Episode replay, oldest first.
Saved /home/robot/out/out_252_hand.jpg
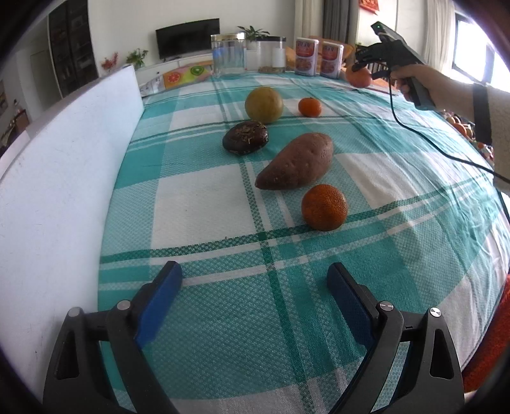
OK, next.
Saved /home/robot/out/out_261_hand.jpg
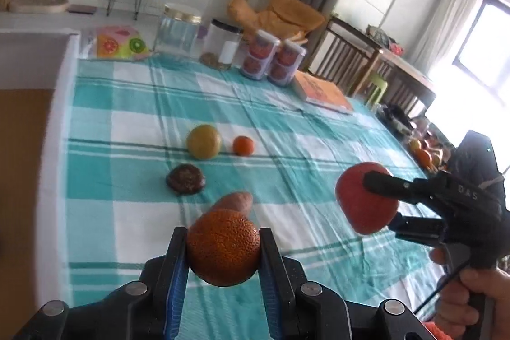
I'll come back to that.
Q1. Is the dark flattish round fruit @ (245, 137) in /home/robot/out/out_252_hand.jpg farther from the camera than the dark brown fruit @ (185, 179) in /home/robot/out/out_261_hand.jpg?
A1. no

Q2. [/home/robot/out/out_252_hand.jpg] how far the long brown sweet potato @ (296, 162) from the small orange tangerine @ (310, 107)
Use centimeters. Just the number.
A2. 16.1

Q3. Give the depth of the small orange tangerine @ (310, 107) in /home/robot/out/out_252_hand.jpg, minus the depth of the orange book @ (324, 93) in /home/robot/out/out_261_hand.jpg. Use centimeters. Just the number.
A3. -51.9

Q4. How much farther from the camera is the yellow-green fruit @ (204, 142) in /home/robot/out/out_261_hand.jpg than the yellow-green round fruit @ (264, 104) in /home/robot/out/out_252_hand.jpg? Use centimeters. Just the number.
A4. 16.4

